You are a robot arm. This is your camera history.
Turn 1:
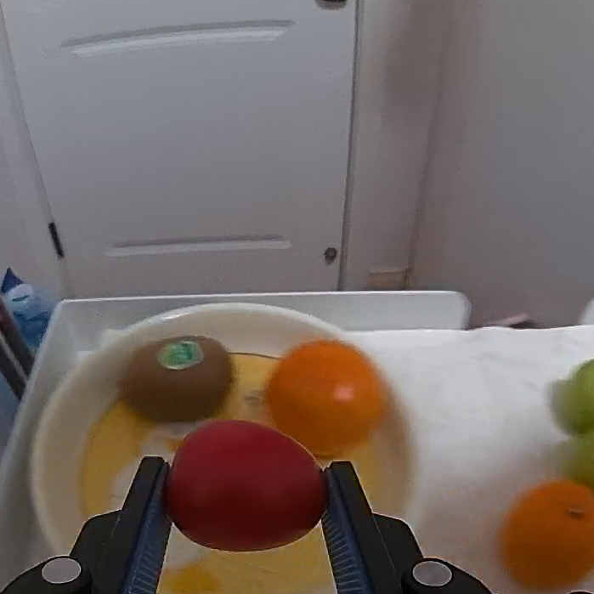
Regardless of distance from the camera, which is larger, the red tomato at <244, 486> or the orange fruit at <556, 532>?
orange fruit
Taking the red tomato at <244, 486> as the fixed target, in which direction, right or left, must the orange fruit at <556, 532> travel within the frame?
left
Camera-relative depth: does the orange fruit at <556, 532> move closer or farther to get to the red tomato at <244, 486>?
closer
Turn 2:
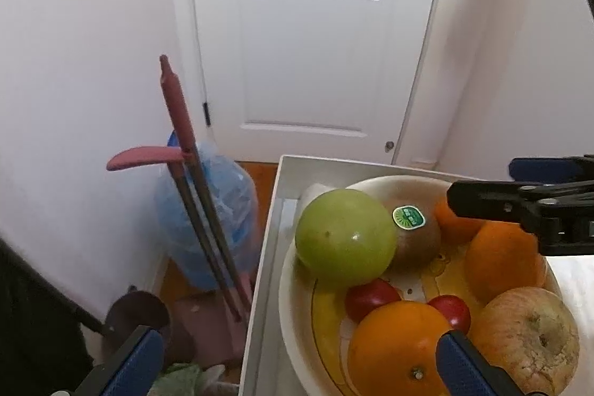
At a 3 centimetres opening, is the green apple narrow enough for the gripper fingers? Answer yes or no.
no
